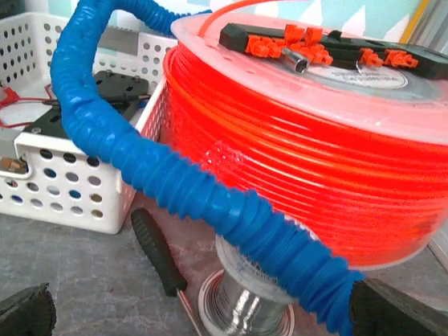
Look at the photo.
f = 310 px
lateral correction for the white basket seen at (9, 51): left
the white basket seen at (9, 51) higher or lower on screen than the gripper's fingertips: higher
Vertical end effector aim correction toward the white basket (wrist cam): up
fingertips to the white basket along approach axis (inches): 12.9
